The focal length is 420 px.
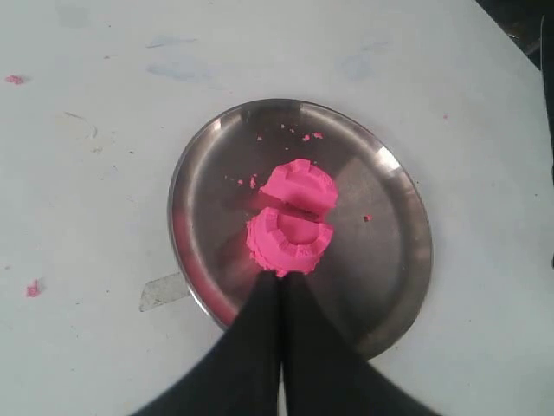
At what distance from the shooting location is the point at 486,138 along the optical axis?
54.6cm

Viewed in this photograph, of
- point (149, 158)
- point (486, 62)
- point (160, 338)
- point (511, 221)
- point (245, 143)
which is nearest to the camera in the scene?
point (160, 338)

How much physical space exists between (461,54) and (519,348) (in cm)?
39.6

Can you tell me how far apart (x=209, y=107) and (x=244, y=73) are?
66 millimetres

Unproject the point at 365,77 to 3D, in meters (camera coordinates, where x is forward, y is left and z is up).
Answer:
(0.526, -0.110, 0.137)

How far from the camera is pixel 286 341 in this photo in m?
0.086

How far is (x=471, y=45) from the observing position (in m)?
0.627

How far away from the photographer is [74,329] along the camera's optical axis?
12.07 inches

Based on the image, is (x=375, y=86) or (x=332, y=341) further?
(x=375, y=86)

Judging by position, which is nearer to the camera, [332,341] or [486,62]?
[332,341]

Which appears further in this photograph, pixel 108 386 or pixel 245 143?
pixel 245 143

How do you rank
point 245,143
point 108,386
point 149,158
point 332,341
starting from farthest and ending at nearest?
1. point 245,143
2. point 149,158
3. point 108,386
4. point 332,341

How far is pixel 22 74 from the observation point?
0.381 m

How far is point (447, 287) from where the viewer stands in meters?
0.426

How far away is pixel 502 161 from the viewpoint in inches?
21.10

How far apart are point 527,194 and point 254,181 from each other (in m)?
0.347

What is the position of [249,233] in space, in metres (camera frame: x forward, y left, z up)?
(0.373, 0.023, -0.039)

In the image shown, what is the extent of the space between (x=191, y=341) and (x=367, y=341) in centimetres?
14.9

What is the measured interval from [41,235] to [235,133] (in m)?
0.188

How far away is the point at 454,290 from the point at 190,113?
0.314m

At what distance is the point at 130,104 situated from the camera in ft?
1.322

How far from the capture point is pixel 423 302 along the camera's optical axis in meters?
0.411

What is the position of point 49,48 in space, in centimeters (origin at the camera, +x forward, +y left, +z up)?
(40.2, 21.1, 13.0)
